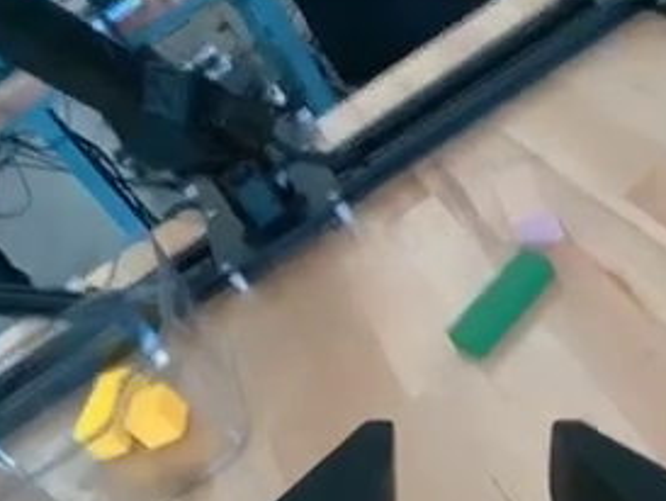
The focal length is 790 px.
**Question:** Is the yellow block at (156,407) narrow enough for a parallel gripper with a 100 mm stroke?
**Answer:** yes

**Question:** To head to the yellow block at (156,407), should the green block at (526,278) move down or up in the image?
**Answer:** down

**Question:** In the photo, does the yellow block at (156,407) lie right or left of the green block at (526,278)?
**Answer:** left

